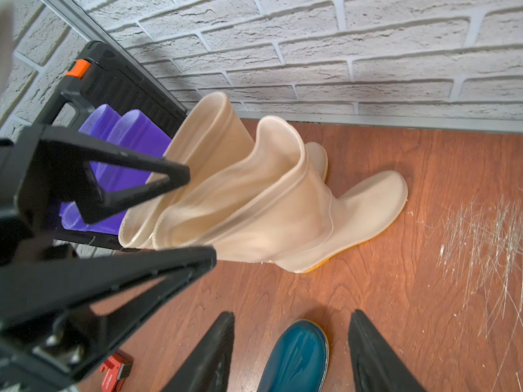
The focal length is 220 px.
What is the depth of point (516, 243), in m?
0.306
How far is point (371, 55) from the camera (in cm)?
35.5
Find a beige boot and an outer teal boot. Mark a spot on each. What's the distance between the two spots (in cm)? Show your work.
Beige boot: pixel (264, 210), depth ~ 19.2 cm
Outer teal boot: pixel (293, 375), depth ~ 32.2 cm
Difference in the image plane ~ 23.1 cm
Depth difference = 32.2 - 19.2 = 13.0 cm
Straight-line distance = sqrt(difference in the image plane**2 + depth difference**2) = sqrt(23.1**2 + 13.0**2) = 26.5 cm
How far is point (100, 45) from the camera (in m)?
0.454
